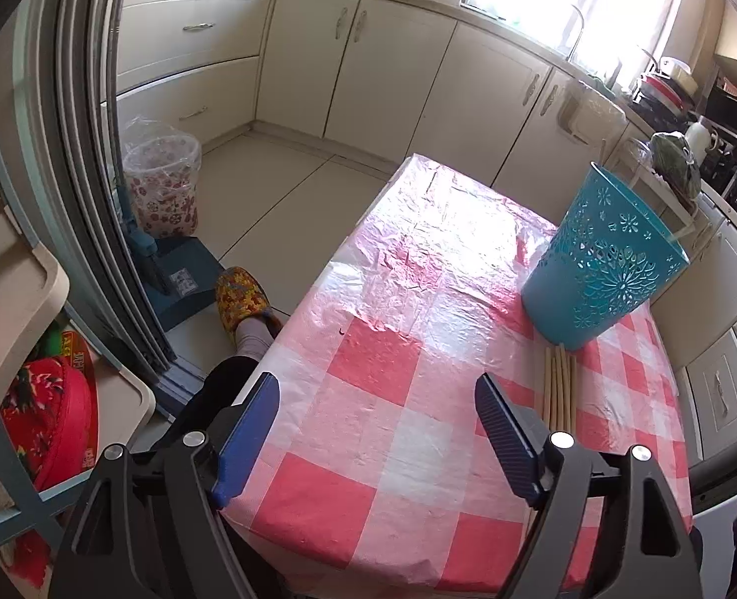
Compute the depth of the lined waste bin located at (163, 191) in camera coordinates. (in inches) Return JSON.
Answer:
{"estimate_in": 23.6}
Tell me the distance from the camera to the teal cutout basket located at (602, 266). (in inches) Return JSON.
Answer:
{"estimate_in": 7.8}
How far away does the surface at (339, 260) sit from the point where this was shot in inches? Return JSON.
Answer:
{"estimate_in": 9.9}
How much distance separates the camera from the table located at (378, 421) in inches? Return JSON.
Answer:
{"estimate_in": 7.0}
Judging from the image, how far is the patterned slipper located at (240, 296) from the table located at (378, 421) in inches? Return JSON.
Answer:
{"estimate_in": 19.2}
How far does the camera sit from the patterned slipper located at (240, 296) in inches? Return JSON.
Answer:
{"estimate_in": 22.9}
